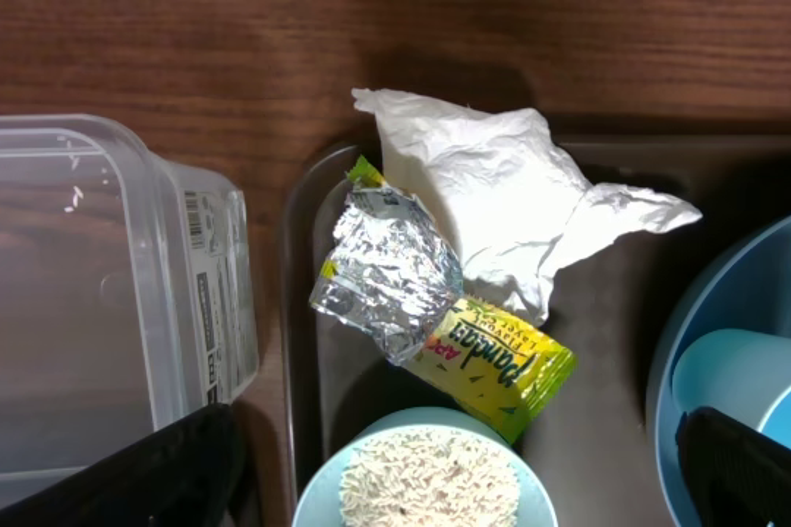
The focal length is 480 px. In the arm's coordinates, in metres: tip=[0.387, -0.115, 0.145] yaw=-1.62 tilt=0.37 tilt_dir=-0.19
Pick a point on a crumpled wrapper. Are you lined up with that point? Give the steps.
Crumpled wrapper: pixel (412, 286)
Where the gripper would land: (442, 309)
Gap right in the image ≈ -0.015 m
Gap up in the image ≈ 0.011 m
Image right, in the arm's axes = (cos(yaw), sin(yaw)) = (cos(-1.62), sin(-1.62)) = (-0.049, -0.999)
Image up, in the arm's axes = (-sin(yaw), cos(yaw)) = (0.999, -0.049)
Move = gap right × image right + gap up × image up = -0.015 × (-0.049, -0.999) + 0.011 × (0.999, -0.049) = (0.012, 0.014) m
Goal = tip + move = (0.387, -0.115) + (0.012, 0.014) = (0.399, -0.101) m
Length of the move = √(0.012² + 0.014²) = 0.018 m
Lined up (within 0.02 m)? 0.018 < 0.02, so yes
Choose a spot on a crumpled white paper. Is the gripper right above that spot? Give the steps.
Crumpled white paper: pixel (498, 191)
Where the gripper would land: (442, 309)
Gap right in the image ≈ 0.025 m
Gap up in the image ≈ 0.056 m
Image right, in the arm's axes = (cos(yaw), sin(yaw)) = (cos(-1.62), sin(-1.62)) = (-0.049, -0.999)
Image up, in the arm's axes = (-sin(yaw), cos(yaw)) = (0.999, -0.049)
Move = gap right × image right + gap up × image up = 0.025 × (-0.049, -0.999) + 0.056 × (0.999, -0.049) = (0.055, -0.028) m
Goal = tip + move = (0.387, -0.115) + (0.055, -0.028) = (0.442, -0.143) m
Length of the move = √(0.055² + (-0.028)²) = 0.062 m
Lined up (within 0.02 m)? 0.062 ≥ 0.02, so no
